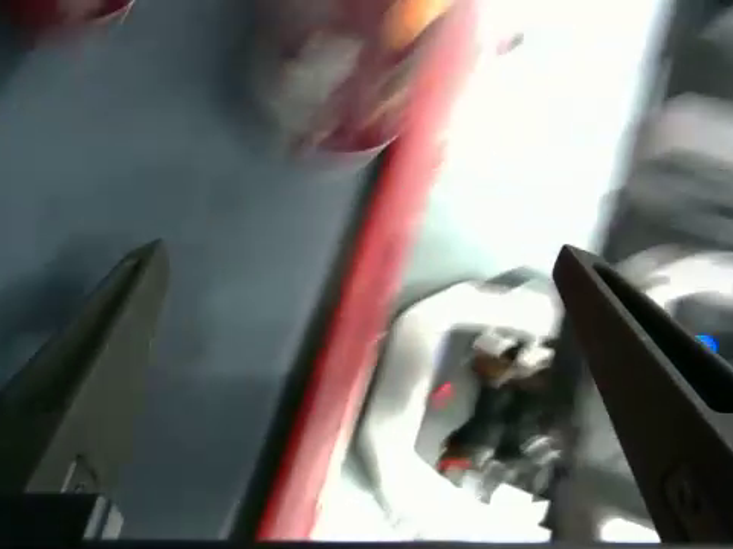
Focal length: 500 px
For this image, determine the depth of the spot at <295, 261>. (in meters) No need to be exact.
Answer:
Roughly 0.18 m
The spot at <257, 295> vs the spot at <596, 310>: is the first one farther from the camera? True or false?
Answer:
True
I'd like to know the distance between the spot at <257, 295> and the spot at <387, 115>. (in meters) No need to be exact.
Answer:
Roughly 0.08 m
